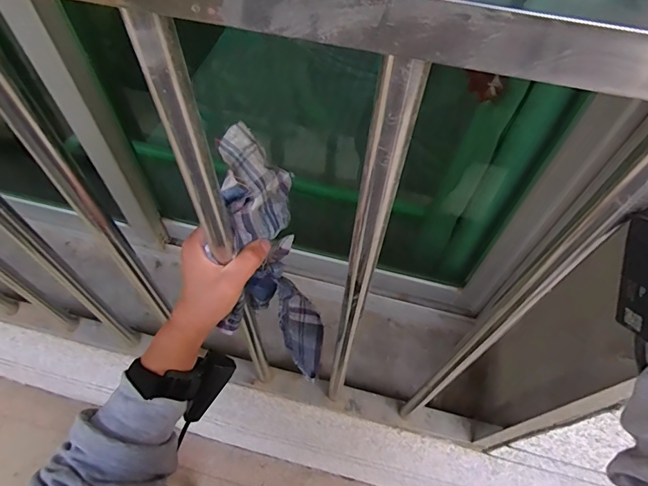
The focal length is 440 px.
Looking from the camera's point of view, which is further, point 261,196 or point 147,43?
point 261,196

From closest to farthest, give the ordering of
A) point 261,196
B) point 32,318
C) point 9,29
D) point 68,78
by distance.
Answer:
point 261,196 → point 9,29 → point 68,78 → point 32,318

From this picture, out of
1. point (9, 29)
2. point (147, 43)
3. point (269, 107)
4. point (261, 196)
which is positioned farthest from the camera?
point (269, 107)

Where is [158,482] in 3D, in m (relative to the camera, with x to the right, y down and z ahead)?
(-0.151, 0.218, 0.398)

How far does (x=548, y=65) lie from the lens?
15.7cm

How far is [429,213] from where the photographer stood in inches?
36.78

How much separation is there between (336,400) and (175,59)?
2.027ft

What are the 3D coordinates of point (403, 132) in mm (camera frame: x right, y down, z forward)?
(40, -56, 221)

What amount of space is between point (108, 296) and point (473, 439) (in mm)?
717

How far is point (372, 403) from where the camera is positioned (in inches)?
28.65

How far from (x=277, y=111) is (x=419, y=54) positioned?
168.8 cm

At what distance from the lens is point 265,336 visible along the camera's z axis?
2.550 feet

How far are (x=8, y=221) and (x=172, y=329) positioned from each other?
21.2 cm

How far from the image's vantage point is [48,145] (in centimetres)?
31.8

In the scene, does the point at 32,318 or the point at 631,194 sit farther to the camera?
the point at 32,318

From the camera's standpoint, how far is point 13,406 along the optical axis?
5.132 feet

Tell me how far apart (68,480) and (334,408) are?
1.457 feet

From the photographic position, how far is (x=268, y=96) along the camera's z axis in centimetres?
179.8

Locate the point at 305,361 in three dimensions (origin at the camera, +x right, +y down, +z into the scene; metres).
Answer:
(-0.022, 0.141, 0.519)

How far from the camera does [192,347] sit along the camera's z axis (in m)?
0.41

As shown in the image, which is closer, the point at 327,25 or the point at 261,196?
the point at 327,25

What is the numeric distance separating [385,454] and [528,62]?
0.93 metres

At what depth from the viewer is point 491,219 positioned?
0.69m
